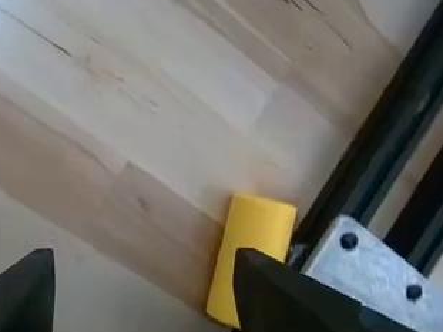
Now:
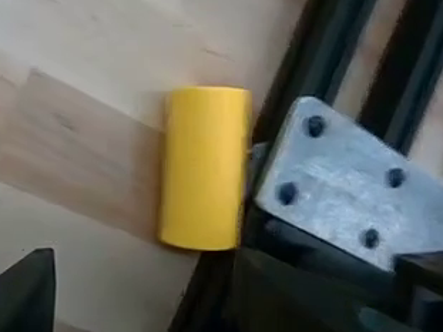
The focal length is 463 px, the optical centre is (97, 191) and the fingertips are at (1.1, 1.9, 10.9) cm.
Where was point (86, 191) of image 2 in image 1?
[152, 262]
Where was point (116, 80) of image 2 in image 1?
[191, 178]
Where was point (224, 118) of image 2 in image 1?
[274, 227]
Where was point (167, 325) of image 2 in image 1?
out of view
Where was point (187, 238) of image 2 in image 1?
[225, 315]
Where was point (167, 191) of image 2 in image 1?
[217, 273]
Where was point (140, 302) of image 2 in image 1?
out of view
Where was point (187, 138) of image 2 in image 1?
[241, 235]
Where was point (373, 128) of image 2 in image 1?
[399, 249]
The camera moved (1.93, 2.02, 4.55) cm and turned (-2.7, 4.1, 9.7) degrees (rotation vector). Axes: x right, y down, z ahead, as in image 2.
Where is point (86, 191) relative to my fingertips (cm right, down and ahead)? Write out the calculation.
Match in image 1: (152, 262)
Lens distortion: small
Without the rotation = (152, 262) rotated by (2.7, -4.1, -9.7) degrees = (128, 232)
Shift in x = 128 - 86 = 42 px
Pixels from centre = 128 - 97 = 31 px
Depth = (focal length × move right - pixels from centre × move ahead) / shift = (463 × 1.93 - 31 × 4.55) / 42 = (893.59 - 141.05) / 42 = 752.54 / 42 = 17.9 cm
Right of the camera = (x - centre x) × depth / focal length = (86 - 97) × 17.9 / 463 = -0.4 cm
Down from the camera = (y - centre y) × depth / focal length = (191 - 191) × 17.9 / 463 = 0.0 cm
From the fingertips = (right, down, depth) - fingertips = (-0.4, 0.0, 17.9) - (1.1, 1.9, 10.9) = (-1.5, -1.9, 7.0) cm
Is that point where the fingertips would close? no
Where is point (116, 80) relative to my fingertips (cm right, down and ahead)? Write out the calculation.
Match in image 1: (191, 178)
Lens distortion: small
Without the rotation = (191, 178) rotated by (2.7, -4.1, -9.7) degrees = (152, 144)
Shift in y = 144 - 80 = 64 px
Pixels from centre = 144 - 191 = -47 px
Depth = (focal length × move down - pixels from centre × move ahead) / shift = (463 × 2.02 - (-47) × 4.55) / 64 = (935.26 - (-213.85)) / 64 = 1149.11 / 64 = 18.0 cm
Right of the camera = (x - centre x) × depth / focal length = (116 - 97) × 18.0 / 463 = 0.7 cm
Down from the camera = (y - centre y) × depth / focal length = (80 - 191) × 18.0 / 463 = -4.3 cm
From the fingertips = (right, down, depth) - fingertips = (0.7, -4.3, 18.0) - (1.1, 1.9, 10.9) = (-0.4, -6.2, 7.1) cm
Is that point where the fingertips would close? no
